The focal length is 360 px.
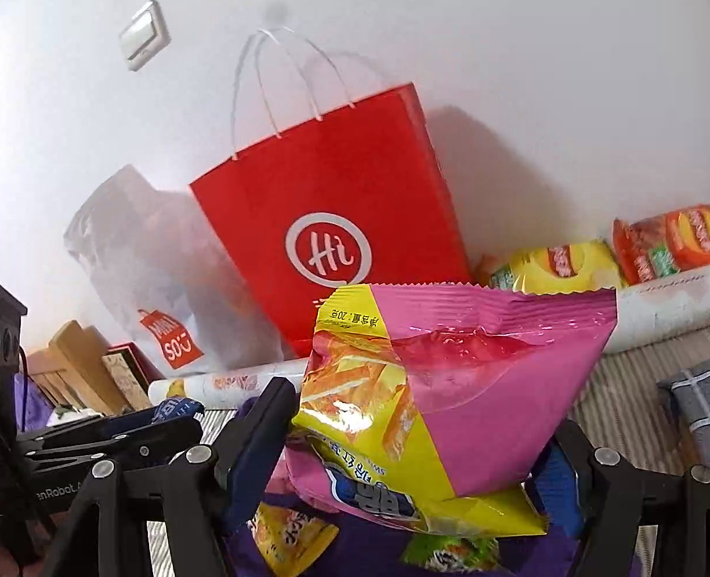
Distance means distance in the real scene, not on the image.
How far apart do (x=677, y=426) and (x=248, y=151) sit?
442 millimetres

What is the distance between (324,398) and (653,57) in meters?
0.483

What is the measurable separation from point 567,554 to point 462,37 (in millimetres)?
469

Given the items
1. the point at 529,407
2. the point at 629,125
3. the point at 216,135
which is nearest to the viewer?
the point at 529,407

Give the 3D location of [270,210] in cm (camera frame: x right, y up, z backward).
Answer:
(-8.1, 7.3, -32.5)

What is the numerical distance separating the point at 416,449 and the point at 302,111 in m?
0.408

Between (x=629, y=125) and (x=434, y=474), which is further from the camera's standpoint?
(x=629, y=125)

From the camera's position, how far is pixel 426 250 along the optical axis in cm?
31.5

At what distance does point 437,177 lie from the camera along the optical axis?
0.294m

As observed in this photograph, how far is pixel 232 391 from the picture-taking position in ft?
1.339

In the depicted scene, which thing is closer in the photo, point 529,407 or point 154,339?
point 529,407

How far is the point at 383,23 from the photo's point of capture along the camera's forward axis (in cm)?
31.4

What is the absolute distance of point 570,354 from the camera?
0.243 feet

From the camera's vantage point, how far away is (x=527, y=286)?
1.131 ft

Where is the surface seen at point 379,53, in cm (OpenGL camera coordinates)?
(1.8, 26.1, -33.5)

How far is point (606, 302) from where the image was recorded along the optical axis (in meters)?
0.076

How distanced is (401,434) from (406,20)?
1.309 feet

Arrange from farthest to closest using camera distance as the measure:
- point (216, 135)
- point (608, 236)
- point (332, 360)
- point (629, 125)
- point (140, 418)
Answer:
1. point (216, 135)
2. point (608, 236)
3. point (629, 125)
4. point (140, 418)
5. point (332, 360)

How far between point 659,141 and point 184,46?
0.630 metres

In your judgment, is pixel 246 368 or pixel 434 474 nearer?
pixel 434 474

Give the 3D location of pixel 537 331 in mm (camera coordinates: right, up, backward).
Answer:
(45, -11, -81)

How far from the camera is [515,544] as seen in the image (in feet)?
0.601

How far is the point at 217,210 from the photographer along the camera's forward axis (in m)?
0.337
